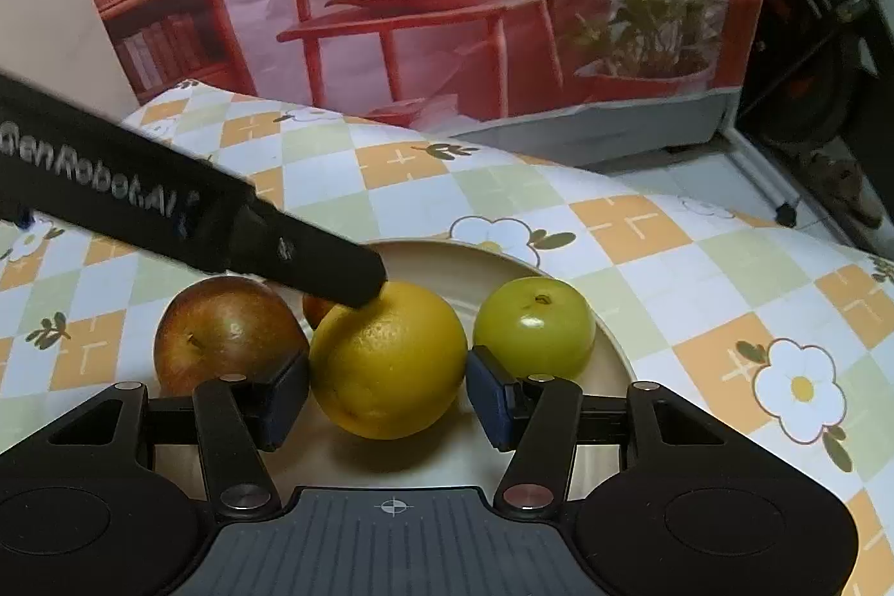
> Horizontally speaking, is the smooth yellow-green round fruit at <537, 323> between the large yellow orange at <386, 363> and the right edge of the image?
yes
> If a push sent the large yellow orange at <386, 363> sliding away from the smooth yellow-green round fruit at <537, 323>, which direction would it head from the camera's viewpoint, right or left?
left
